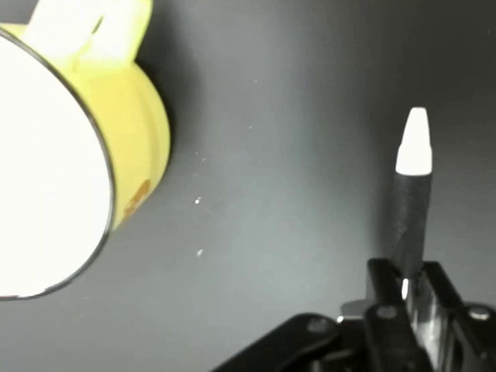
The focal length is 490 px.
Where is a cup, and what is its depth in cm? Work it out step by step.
Pixel: (28, 125)
Opposite edges: (28, 24), (28, 297)
Apparent size = 297 - 24 = 273 px
Actual size: about 9.1 cm
Depth = focal length * actual size / apparent size = 490 * 9.1 / 273 = 16.3 cm
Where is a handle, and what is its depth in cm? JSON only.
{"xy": [88, 25], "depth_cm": 15.7}
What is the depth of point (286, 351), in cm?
11.0
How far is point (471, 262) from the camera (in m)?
0.268
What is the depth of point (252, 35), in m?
0.222
